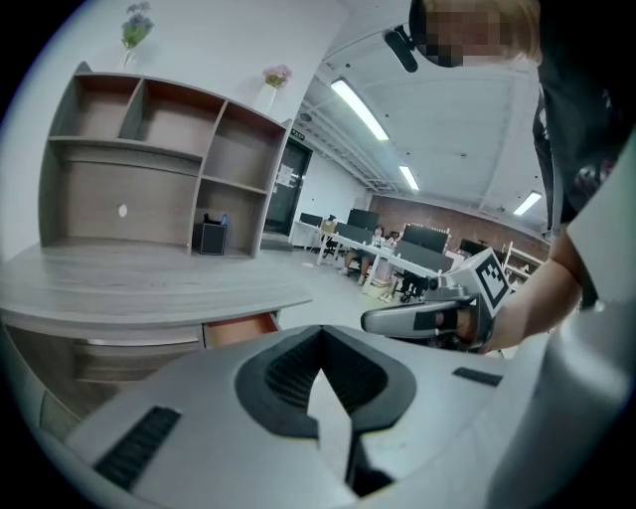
Distance from camera: which is greater, the spot at pixel [399, 329] or the drawer at [238, 329]?

drawer at [238, 329]

The spot at pixel [393, 270]: how much farther than the small black box at [211, 236] in meters? No need to be exact.

1.7

How far is the small black box at [211, 236] from the drawer at [238, 329] in meters? No need to be exact.

0.3

Estimate the camera's range to the spot at pixel [415, 155]. I need it in meters. No need to be exact.

2.2

Measure the straight-line distance from the spot at pixel [438, 290] to the spot at pixel [415, 155]. I need it in meters. No need to be exact.

3.2

what's the gap in depth from the spot at pixel [353, 288] to the spot at pixel [301, 249]
I need it in meters. No need to be exact.

1.5

How far back from the lens is the spot at pixel [331, 154] in meters? No need to be exact.

3.0

Can you estimate how far the spot at pixel [393, 270] is from the spot at pixel [353, 288] in meters? No need to be exact.

0.7

